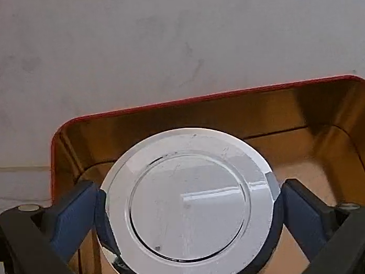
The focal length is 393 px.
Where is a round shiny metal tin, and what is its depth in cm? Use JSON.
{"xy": [191, 205], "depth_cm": 13.7}
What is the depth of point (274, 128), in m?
0.245
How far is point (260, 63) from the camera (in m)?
0.303
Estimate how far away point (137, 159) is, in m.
0.152
